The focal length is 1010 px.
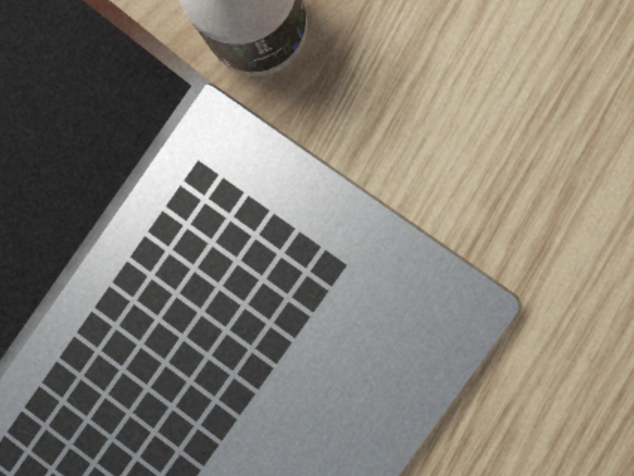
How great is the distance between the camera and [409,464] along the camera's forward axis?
1.981 feet

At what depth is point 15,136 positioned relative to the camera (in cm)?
54.0

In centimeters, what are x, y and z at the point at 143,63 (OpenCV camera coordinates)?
(-9.9, -10.0, 57.5)

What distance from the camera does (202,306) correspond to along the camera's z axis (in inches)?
24.08

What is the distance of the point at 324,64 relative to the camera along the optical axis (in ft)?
2.05

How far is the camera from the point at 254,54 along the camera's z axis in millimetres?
565

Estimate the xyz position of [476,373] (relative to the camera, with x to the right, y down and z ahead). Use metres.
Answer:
(0.093, 0.080, 0.604)

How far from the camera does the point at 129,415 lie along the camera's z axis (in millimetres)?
612

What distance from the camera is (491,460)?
612 millimetres

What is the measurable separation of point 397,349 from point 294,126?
0.491 feet

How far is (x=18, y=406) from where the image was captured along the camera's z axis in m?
0.61

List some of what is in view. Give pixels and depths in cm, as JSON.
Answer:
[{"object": "laptop", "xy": [48, 315], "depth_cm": 61.6}]
